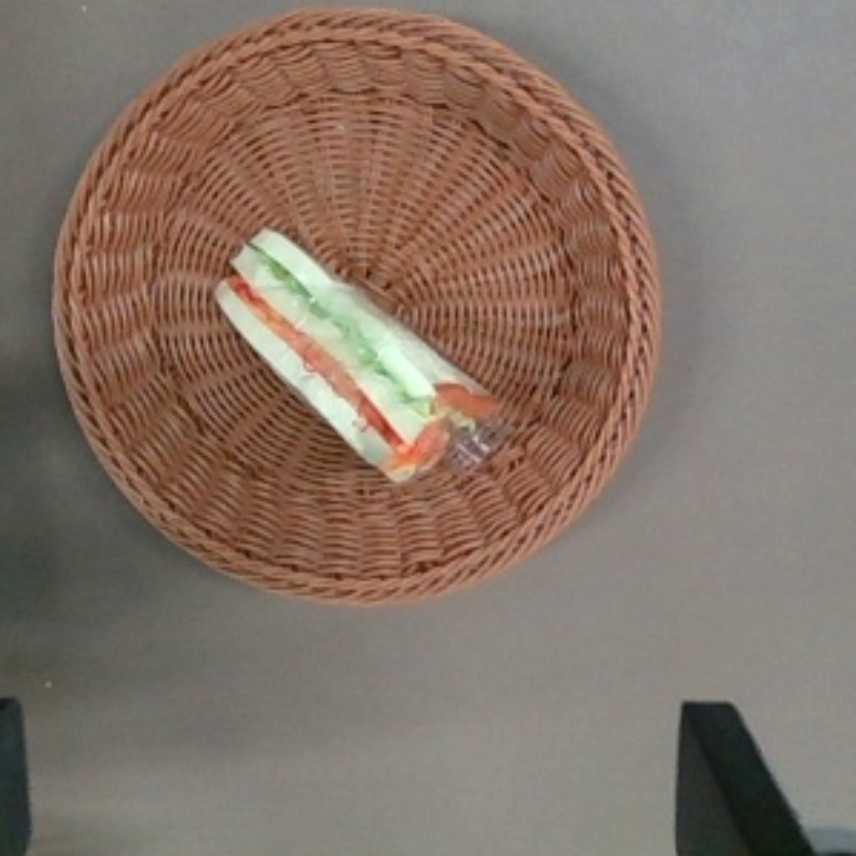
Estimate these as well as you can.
the basket width across (centimeters):
29
